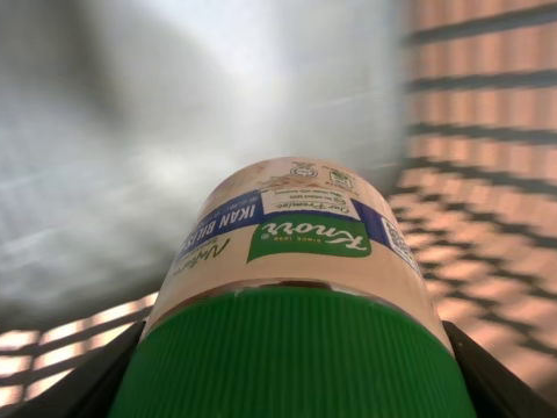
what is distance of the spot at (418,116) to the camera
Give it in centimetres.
31.7 centimetres

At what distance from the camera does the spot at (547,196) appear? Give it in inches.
9.6 inches

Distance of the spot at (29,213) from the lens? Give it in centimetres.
24.6 centimetres

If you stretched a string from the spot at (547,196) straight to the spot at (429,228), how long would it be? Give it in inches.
3.0 inches

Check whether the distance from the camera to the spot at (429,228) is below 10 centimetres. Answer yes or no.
no

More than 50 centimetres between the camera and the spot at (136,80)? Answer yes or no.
no

